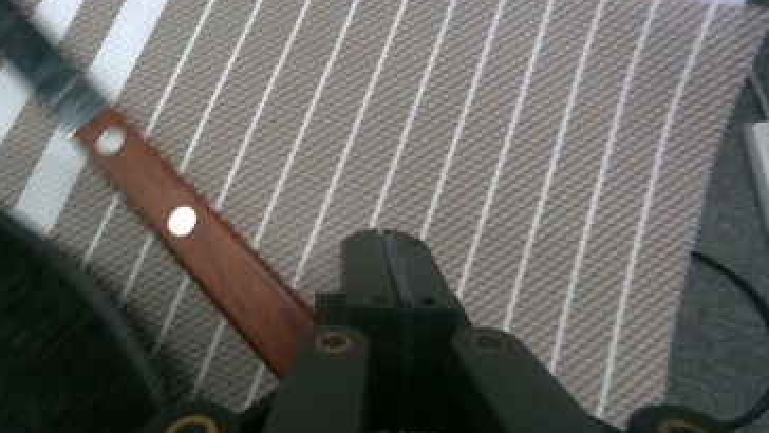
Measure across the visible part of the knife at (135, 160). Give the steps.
True size: about 1.3 cm
Edge pixels: (111, 183), (152, 146)
Size in the image = sqrt((152 - 111)^2 + (183 - 146)^2) = 55 px
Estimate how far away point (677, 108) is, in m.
0.120
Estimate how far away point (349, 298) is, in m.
0.074
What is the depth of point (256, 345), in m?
0.083
